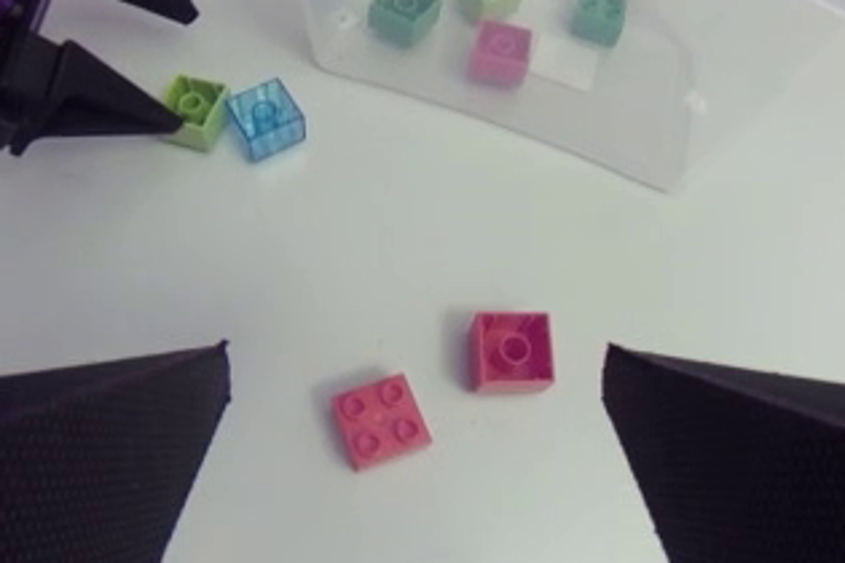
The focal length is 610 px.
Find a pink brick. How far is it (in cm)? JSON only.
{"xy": [379, 419], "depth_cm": 23.0}
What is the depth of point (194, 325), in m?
0.261
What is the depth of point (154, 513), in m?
0.074
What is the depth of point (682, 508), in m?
0.072
